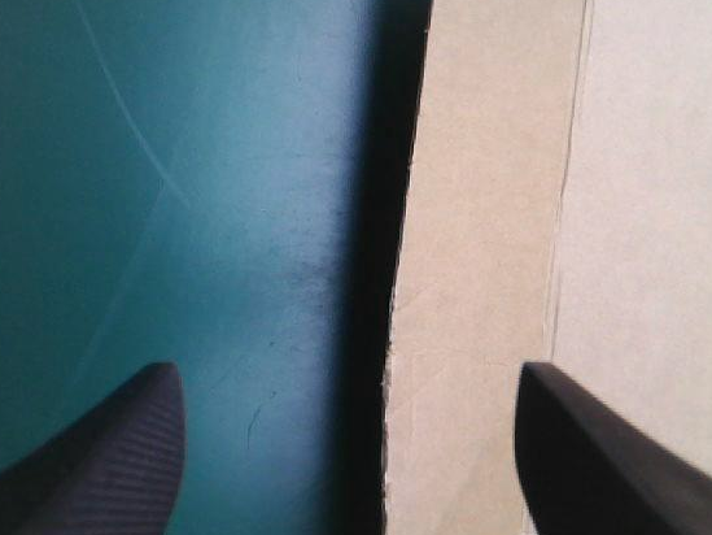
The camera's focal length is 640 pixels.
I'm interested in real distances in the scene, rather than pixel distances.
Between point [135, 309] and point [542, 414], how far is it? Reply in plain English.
Point [542, 414] and point [135, 309] sit about 19.0 cm from each other.
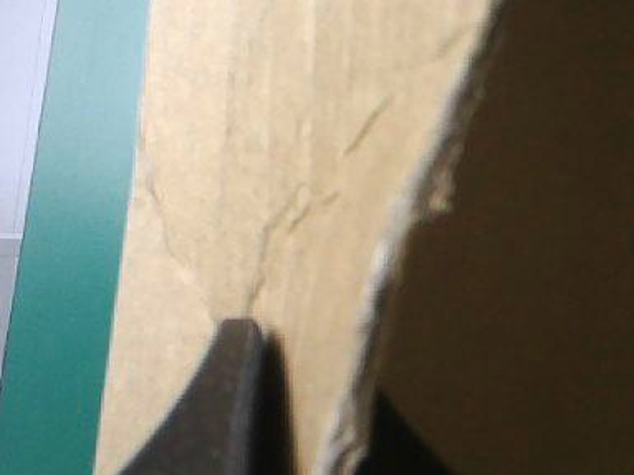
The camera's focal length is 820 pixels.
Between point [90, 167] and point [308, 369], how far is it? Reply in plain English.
Point [308, 369] and point [90, 167] sit about 34.5 cm from each other.
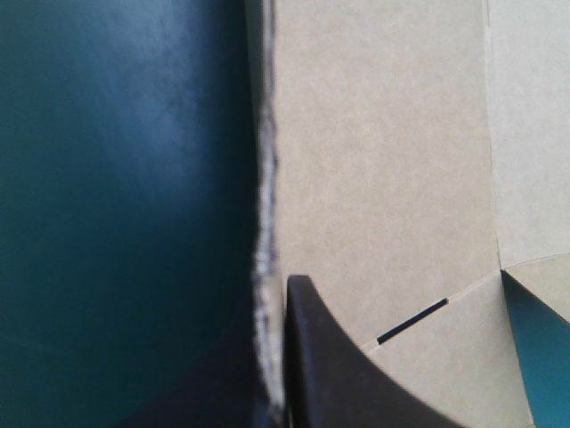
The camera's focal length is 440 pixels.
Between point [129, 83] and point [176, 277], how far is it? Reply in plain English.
Point [176, 277] and point [129, 83] sit about 10.9 cm from each other.
